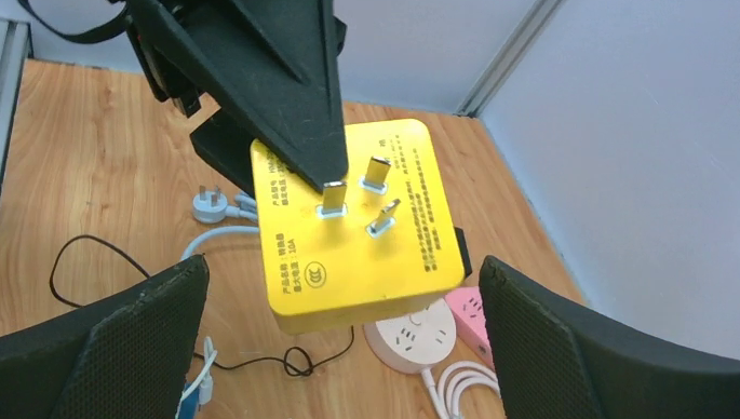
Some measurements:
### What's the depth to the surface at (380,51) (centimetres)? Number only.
75.8

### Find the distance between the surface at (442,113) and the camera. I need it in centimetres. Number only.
91.7

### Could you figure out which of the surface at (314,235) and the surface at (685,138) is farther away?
surface at (685,138)

